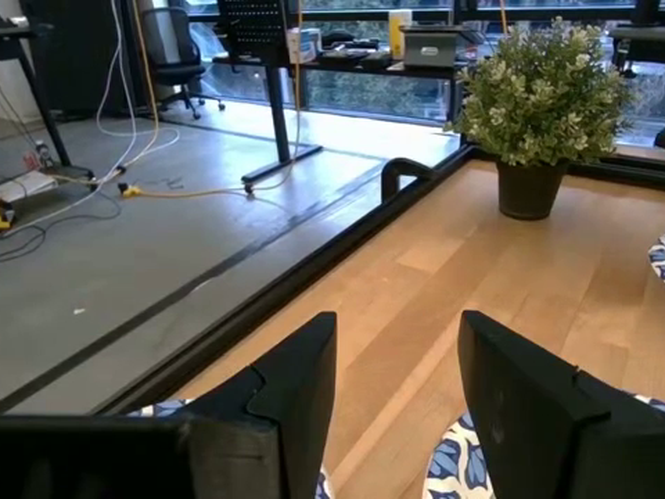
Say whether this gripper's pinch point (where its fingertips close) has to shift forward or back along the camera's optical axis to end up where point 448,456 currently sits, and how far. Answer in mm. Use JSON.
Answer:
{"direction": "forward", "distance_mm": 135}

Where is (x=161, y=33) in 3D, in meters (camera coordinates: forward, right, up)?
(3.810, -1.415, 1.791)

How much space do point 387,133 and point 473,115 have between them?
10.679 feet

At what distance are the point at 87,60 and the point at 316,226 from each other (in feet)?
8.694

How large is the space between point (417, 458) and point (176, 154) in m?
3.627

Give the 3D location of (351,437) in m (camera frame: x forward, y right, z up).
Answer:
(0.307, 0.013, -0.129)

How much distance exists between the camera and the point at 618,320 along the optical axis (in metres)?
0.381

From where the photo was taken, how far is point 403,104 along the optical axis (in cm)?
360.1

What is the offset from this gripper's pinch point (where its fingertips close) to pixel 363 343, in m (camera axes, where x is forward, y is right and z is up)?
(0.279, 0.011, -0.061)

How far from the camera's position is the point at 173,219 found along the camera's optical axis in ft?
8.609

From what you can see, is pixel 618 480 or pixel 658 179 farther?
pixel 658 179

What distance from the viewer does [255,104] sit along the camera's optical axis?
471.8 centimetres

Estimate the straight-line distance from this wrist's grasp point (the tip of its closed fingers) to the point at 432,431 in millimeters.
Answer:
230

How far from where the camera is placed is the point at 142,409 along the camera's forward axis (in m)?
0.308

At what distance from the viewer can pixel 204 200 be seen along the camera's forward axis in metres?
2.829

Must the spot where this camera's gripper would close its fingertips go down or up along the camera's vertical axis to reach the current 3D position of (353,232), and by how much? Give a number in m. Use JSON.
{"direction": "up", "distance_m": 0.041}

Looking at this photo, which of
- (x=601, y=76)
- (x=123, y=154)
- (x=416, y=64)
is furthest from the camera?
(x=123, y=154)

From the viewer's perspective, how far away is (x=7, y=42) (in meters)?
2.500

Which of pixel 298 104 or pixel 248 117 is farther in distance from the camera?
pixel 248 117

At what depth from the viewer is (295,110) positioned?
3.879 meters

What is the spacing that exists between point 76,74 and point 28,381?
2999mm

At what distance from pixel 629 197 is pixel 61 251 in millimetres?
2548

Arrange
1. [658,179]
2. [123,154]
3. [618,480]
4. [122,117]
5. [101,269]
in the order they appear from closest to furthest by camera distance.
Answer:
[618,480] < [658,179] < [101,269] < [123,154] < [122,117]

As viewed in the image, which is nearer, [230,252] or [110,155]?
[230,252]

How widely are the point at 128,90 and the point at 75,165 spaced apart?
84.1 centimetres

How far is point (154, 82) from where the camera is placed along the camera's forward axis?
3943mm

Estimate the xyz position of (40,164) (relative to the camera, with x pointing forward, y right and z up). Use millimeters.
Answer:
(3040, -1904, 559)
